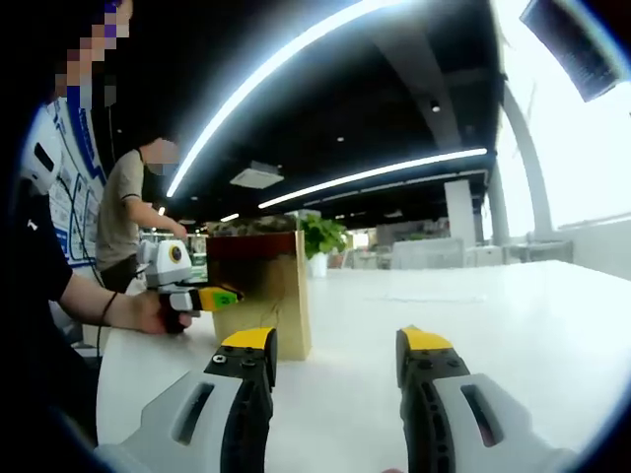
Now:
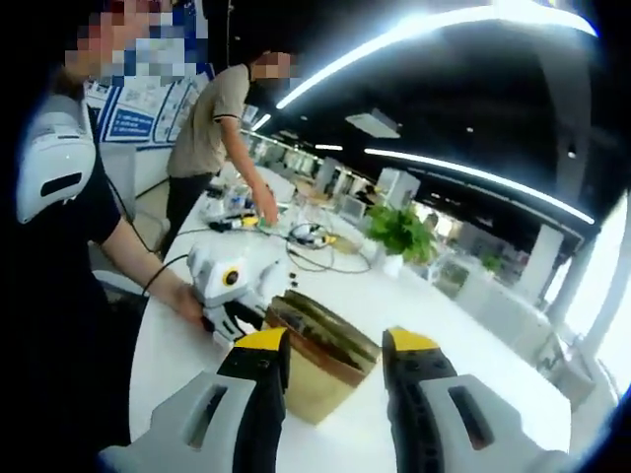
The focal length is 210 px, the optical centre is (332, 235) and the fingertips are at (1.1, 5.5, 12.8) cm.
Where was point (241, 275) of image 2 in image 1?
[183, 255]
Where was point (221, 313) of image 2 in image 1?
[175, 287]
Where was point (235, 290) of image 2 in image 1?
[181, 269]
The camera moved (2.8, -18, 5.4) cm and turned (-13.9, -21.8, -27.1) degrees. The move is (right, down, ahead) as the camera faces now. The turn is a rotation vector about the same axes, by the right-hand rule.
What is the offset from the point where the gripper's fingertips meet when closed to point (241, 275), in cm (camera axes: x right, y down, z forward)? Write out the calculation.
Same point in image 1: (183, 255)
Lens distortion: too large to triangulate
Estimated depth ≈ 26.1 cm
Right of the camera ≈ -12.3 cm
Down from the camera ≈ 5.4 cm
From the fingertips = (right, down, depth) − fingertips = (-12.3, 5.4, 26.1) − (1.1, 5.5, 12.8) = (-13.4, -0.1, 13.3) cm
Between the fingers? no
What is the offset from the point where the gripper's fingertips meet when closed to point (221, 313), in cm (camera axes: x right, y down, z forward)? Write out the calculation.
Same point in image 1: (175, 287)
Lens distortion: too large to triangulate
Estimated depth ≈ 23.6 cm
Right of the camera ≈ -14.7 cm
Down from the camera ≈ 10.4 cm
From the fingertips = (right, down, depth) − fingertips = (-14.7, 10.4, 23.6) − (1.1, 5.5, 12.8) = (-15.8, 4.9, 10.8) cm
Between the fingers? no
